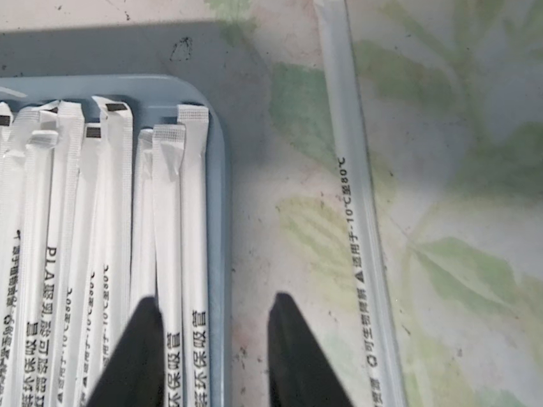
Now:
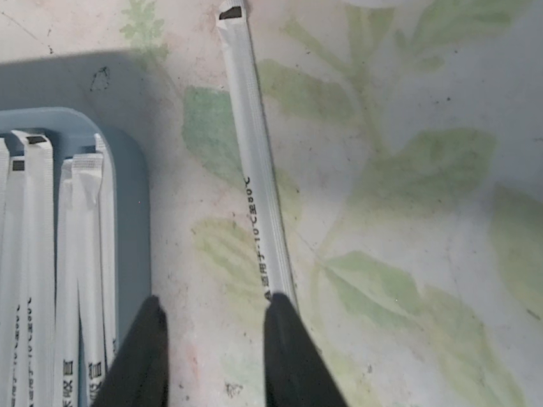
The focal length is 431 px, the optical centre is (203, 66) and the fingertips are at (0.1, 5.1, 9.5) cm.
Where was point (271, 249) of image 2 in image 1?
[364, 230]
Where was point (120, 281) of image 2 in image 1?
[211, 254]
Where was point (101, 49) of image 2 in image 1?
[182, 19]
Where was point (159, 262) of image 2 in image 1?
[241, 237]
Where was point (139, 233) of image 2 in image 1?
[221, 207]
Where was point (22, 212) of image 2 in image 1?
[98, 180]
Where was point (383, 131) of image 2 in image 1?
[485, 119]
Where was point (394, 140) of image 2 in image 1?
[497, 129]
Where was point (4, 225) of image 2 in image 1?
[78, 192]
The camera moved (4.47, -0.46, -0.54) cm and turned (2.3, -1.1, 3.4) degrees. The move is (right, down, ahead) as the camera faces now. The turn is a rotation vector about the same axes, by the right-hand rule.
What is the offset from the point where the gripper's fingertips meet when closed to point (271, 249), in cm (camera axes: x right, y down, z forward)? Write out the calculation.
Same point in image 1: (364, 230)
Lens distortion: small
Corrected for the turn = (364, 230) rotated by (-2.3, 1.1, -3.4) degrees = (386, 241)
Parallax in x = 386 - 271 = 115 px
Pixels from centre = 386 - 203 = 183 px
Depth = (focal length × move right - pixels from centre × move ahead) / parallax = (431 × 4.47 - 183 × (-0.54)) / 115 = (1926.57 - (-98.82)) / 115 = 2025.39 / 115 = 17.6 cm
Right of the camera ≈ 2.8 cm
Down from the camera ≈ 7.0 cm
Offset = (right, down, depth) - fingertips = (2.8, 7.0, 17.6) - (0.1, 5.1, 9.5) = (2.7, 1.9, 8.1) cm
Would the fingertips close on that exact spot? no
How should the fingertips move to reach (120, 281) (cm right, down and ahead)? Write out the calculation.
Same point in image 1: (211, 254)
Lens distortion: small
Corrected for the turn = (211, 254) rotated by (-2.3, 1.1, -3.4) degrees = (231, 274)
Parallax in x = 231 - 120 = 111 px
Pixels from centre = 231 - 203 = 28 px
Depth = (focal length × move right - pixels from centre × move ahead) / parallax = (431 × 4.47 - 28 × (-0.54)) / 111 = (1926.57 - (-15.12)) / 111 = 1941.69 / 111 = 17.5 cm
Right of the camera ≈ -3.4 cm
Down from the camera ≈ 8.2 cm
Offset = (right, down, depth) - fingertips = (-3.4, 8.2, 17.5) - (0.1, 5.1, 9.5) = (-3.5, 3.1, 8.0) cm
Would the fingertips close on that exact spot? no
